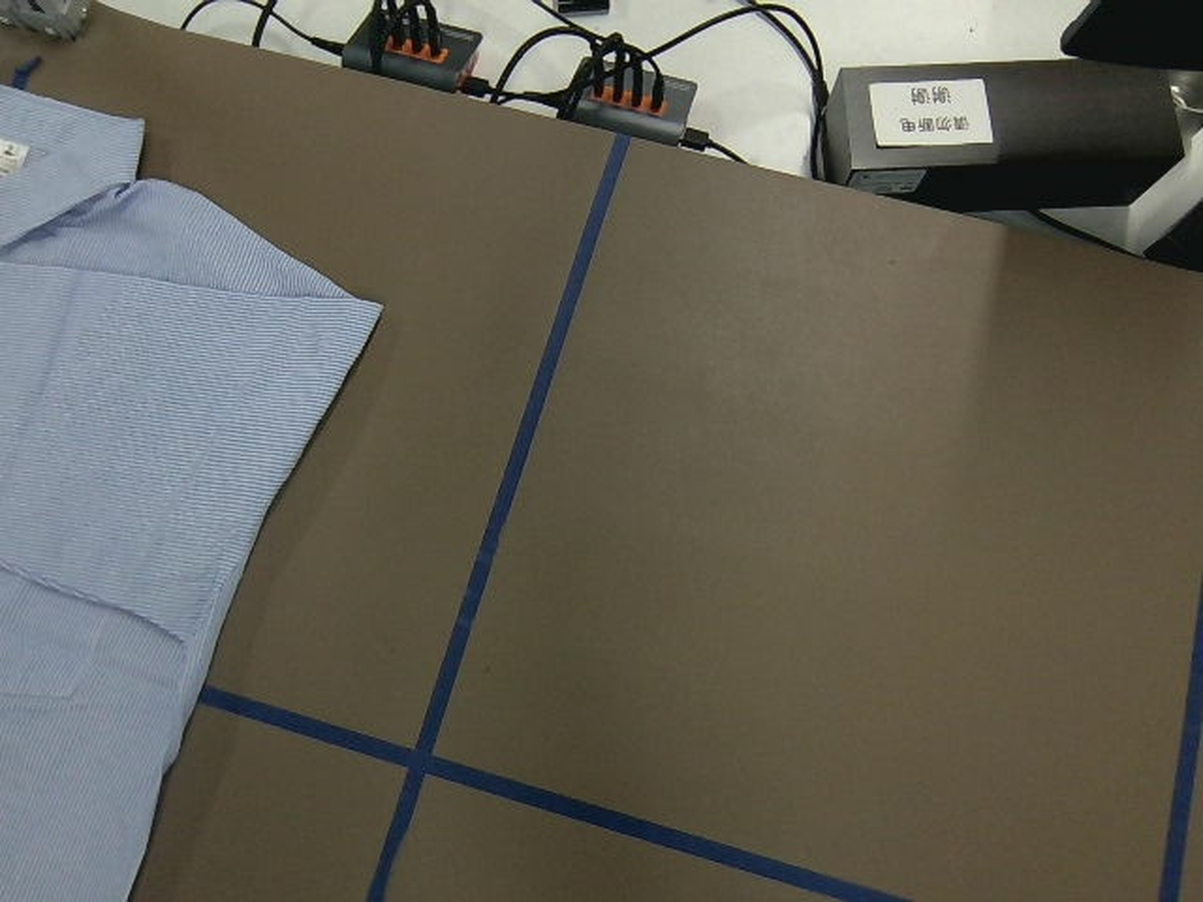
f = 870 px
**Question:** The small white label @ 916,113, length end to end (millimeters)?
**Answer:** 79

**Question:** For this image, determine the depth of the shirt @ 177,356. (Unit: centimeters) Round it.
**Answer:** 53

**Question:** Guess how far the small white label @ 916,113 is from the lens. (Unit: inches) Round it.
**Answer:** 24

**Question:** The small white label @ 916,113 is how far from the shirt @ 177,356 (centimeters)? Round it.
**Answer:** 51

